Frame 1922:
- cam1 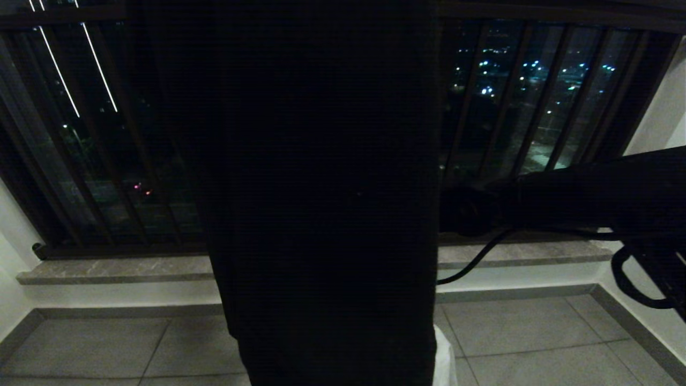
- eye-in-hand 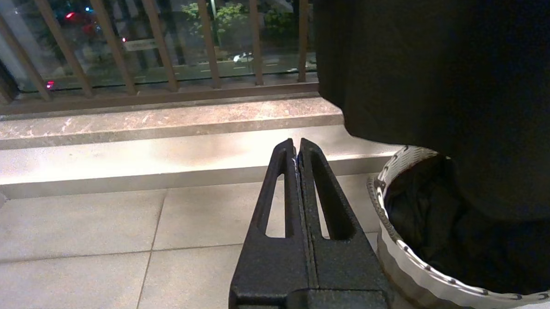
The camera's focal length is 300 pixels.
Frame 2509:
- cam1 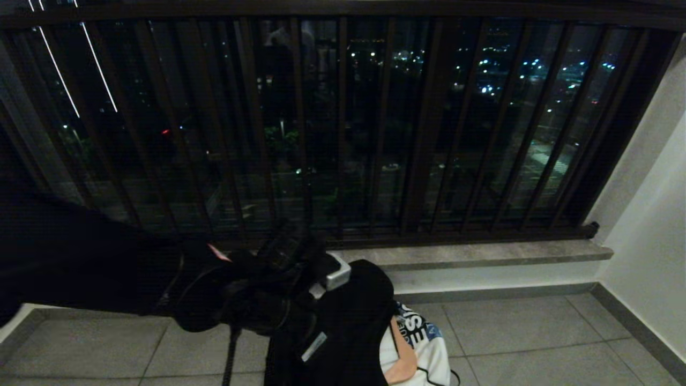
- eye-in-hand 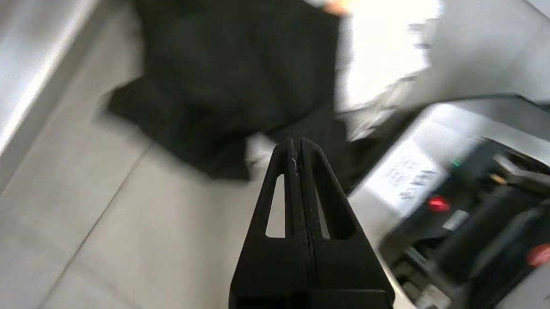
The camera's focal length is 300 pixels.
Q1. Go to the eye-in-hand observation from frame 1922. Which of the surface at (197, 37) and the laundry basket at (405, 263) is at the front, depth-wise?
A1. laundry basket at (405, 263)

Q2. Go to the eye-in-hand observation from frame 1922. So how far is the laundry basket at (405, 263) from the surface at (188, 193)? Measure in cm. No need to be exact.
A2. 71

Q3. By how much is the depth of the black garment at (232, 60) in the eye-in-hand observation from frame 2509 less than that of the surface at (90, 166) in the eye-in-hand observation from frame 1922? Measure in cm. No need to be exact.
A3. 57

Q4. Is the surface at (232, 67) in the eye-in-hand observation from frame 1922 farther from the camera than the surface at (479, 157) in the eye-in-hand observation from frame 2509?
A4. yes

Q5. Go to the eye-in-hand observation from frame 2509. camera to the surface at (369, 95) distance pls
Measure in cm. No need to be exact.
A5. 43

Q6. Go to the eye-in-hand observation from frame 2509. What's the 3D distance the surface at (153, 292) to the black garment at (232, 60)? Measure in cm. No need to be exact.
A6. 69

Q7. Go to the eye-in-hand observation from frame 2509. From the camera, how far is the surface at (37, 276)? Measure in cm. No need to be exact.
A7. 79

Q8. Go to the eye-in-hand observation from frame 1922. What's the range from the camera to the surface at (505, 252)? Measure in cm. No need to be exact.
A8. 50

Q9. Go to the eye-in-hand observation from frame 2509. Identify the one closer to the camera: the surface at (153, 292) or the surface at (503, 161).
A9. surface at (503, 161)

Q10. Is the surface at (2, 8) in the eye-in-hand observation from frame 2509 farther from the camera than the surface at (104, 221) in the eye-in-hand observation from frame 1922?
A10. no

